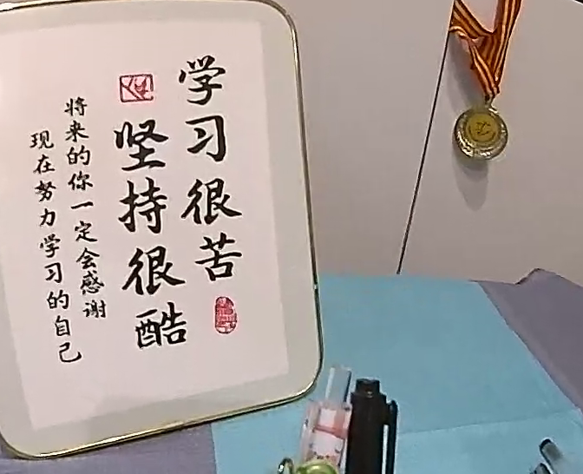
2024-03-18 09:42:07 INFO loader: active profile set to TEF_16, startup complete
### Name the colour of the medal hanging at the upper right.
The medal is gold-coloured.

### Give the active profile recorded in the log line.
The active profile is TEF_16.

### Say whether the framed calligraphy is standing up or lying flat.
The framed calligraphy is standing up.

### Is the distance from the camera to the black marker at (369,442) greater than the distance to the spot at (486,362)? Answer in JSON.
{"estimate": false}

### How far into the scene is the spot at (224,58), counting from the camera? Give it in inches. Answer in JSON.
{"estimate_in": 11}

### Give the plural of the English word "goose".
Geese

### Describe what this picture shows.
A framed piece of Chinese calligraphy stands on a cloth-covered surface with pens in front of it and a medal hanging on a striped ribbon behind.

